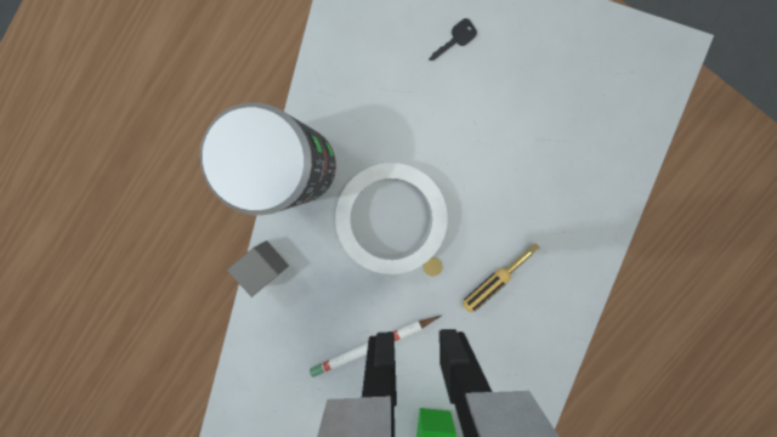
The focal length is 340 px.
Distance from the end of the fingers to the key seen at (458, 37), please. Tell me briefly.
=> The fingertips are 0.277 m from the key seen at (458, 37).
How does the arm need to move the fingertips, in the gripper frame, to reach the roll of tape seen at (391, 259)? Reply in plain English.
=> Approximately 0.011 m to the left, 0.004 m up and 0.158 m forward.
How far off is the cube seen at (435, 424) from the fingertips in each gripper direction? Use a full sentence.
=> Shift 0.033 m to the right, 0.164 m down and 0.154 m forward.
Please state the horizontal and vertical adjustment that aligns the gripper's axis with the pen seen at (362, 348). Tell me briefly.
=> Roughly 0.040 m to the left and 0.093 m down.
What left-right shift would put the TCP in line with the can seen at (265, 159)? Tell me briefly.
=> Estimate: 0.094 m to the left.
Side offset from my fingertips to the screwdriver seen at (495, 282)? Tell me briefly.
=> For the screwdriver seen at (495, 282): 0.090 m to the right.
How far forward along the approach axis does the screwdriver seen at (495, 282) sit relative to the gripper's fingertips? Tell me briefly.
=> Estimated 0.162 m.
